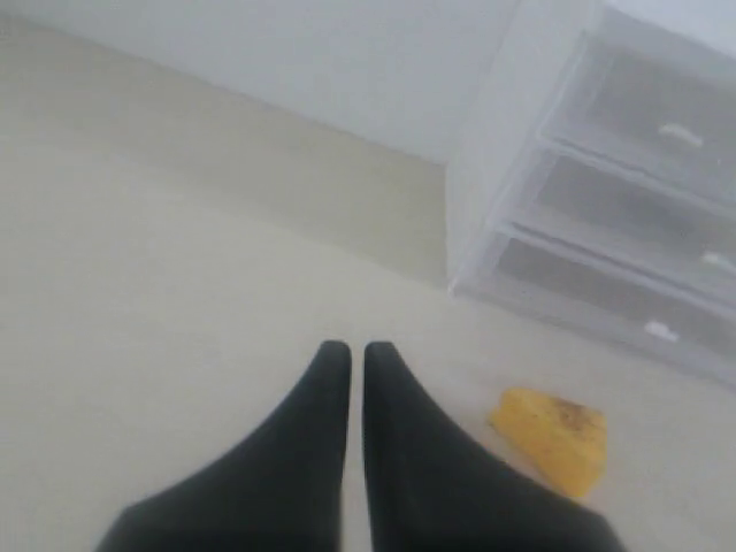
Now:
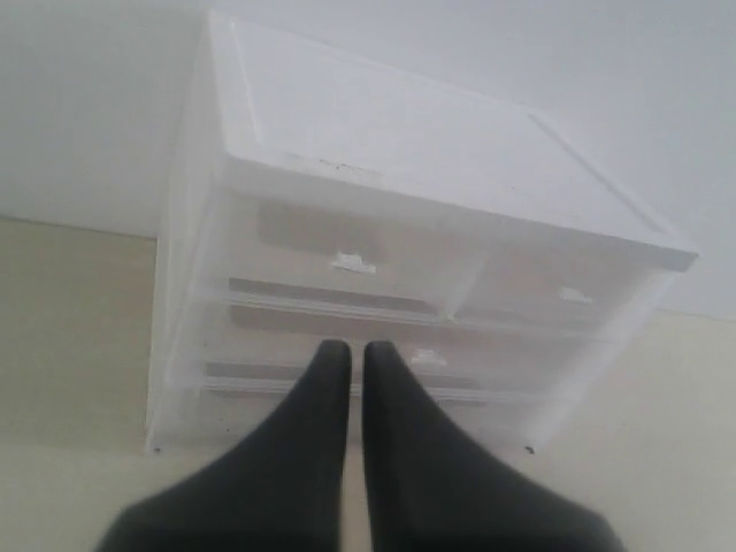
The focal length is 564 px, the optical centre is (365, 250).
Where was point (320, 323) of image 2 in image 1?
[631, 194]
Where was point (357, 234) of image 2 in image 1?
[695, 100]
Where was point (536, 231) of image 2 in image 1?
out of view
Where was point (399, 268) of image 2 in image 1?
[725, 145]
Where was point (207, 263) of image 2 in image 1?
[557, 112]
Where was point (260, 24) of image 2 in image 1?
out of view
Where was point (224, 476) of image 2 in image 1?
on the gripper
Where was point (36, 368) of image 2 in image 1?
[369, 221]
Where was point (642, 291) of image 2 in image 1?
out of view
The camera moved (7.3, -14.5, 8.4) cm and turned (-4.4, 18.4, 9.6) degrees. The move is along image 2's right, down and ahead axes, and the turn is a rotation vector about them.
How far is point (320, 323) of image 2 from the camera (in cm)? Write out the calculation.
Match in image 1: (631, 194)
Lens distortion: small
With the camera's turn undone = (631, 194) rotated by (4.4, -18.4, -9.6) degrees = (420, 130)
Shift in y = 130 - 323 = -193 px
Pixels from centre = 130 - 250 = -120 px
Depth = (focal length · move down - pixels from centre · move ahead) / shift = (564 · (-14.5) - (-120) · 8.4) / (-193) = (-8178 - (-1008)) / (-193) = -7170 / (-193) = 37.2 cm
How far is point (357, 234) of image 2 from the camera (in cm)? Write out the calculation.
Match in image 1: (695, 100)
Lens distortion: small
With the camera's turn undone = (695, 100) rotated by (4.4, -18.4, -9.6) degrees = (461, 38)
Shift in y = 38 - 234 = -196 px
Pixels from centre = 38 - 250 = -212 px
Depth = (focal length · move down - pixels from centre · move ahead) / shift = (564 · (-14.5) - (-212) · 8.4) / (-196) = (-8178 - (-1780.8)) / (-196) = -6397.2 / (-196) = 32.6 cm
